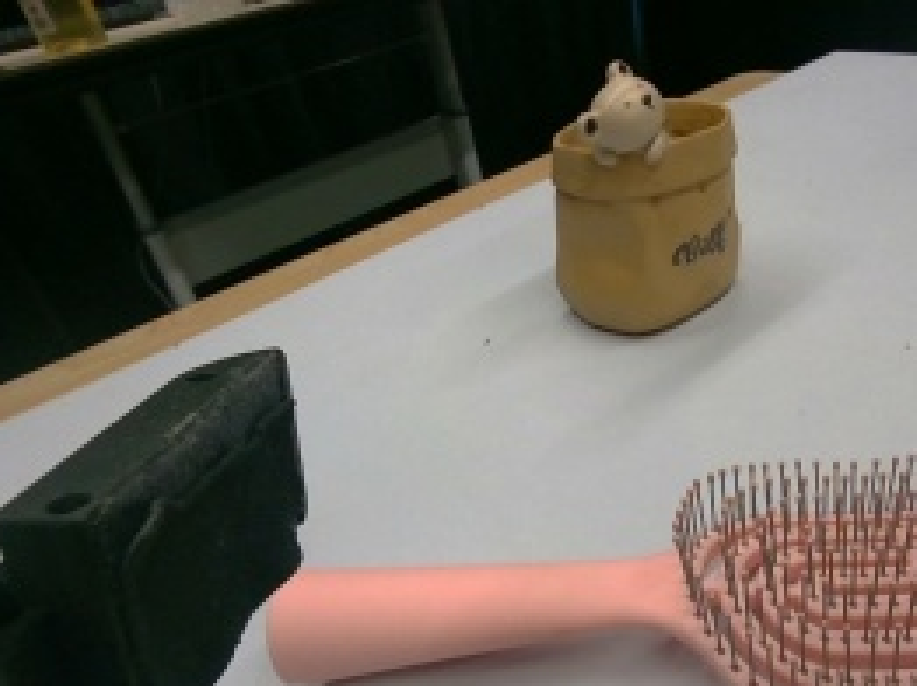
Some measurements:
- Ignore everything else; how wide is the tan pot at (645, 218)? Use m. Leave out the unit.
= 0.074
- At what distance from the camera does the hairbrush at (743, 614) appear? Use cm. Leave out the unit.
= 18.1
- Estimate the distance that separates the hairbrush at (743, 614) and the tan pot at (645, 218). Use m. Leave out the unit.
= 0.171
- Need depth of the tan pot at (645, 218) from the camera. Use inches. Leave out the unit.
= 11.7
